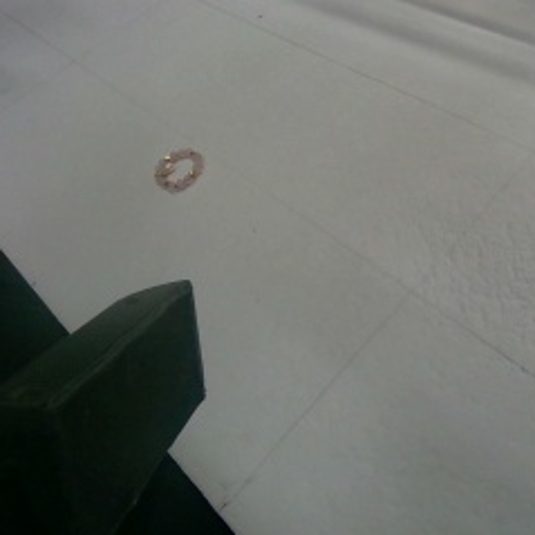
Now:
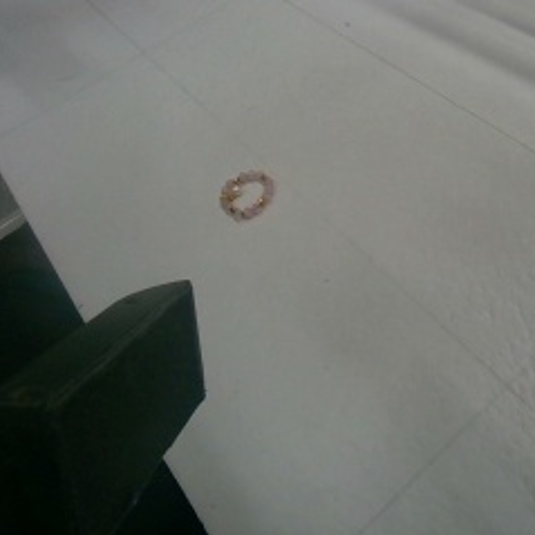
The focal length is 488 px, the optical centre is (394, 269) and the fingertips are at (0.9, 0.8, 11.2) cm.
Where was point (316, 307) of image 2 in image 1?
[247, 254]
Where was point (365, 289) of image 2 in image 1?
[289, 233]
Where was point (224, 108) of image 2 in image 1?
[153, 100]
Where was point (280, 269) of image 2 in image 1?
[213, 227]
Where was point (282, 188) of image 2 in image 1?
[210, 160]
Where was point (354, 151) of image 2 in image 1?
[272, 121]
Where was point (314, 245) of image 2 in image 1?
[242, 203]
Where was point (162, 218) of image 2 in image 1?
[103, 200]
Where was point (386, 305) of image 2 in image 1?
[307, 243]
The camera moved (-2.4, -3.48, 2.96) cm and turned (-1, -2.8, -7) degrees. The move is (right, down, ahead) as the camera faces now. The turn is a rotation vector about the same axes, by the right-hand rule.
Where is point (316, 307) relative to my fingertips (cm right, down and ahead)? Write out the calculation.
In image 1: (247, 254)
Lens distortion: small
Without the rotation = (247, 254) rotated by (1, 2.8, 7) degrees = (276, 230)
Parallax in y = 230 - 307 = -77 px
Pixels from centre = 230 - 269 = -39 px
Depth = (focal length * move down - pixels from centre * move ahead) / parallax = (488 * (-3.48) - (-39) * 2.96) / (-77) = (-1698.24 - (-115.44)) / (-77) = -1582.8 / (-77) = 20.6 cm
Right of the camera = (x - centre x) * depth / focal length = (316 - 394) * 20.6 / 488 = -3.3 cm
Down from the camera = (y - centre y) * depth / focal length = (307 - 269) * 20.6 / 488 = 1.6 cm
Offset = (right, down, depth) - fingertips = (-3.3, 1.6, 20.6) - (0.9, 0.8, 11.2) = (-4.2, 0.8, 9.4) cm
Is that point where the fingertips would close? no
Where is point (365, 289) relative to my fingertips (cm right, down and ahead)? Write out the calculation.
In image 1: (289, 233)
Lens distortion: small
Without the rotation = (289, 233) rotated by (1, 2.8, 7) degrees = (319, 214)
Parallax in y = 214 - 289 = -75 px
Pixels from centre = 214 - 269 = -55 px
Depth = (focal length * move down - pixels from centre * move ahead) / parallax = (488 * (-3.48) - (-55) * 2.96) / (-75) = (-1698.24 - (-162.8)) / (-75) = -1535.44 / (-75) = 20.5 cm
Right of the camera = (x - centre x) * depth / focal length = (365 - 394) * 20.5 / 488 = -1.2 cm
Down from the camera = (y - centre y) * depth / focal length = (289 - 269) * 20.5 / 488 = 0.8 cm
Offset = (right, down, depth) - fingertips = (-1.2, 0.8, 20.5) - (0.9, 0.8, 11.2) = (-2.1, 0.0, 9.3) cm
Is that point where the fingertips would close? no
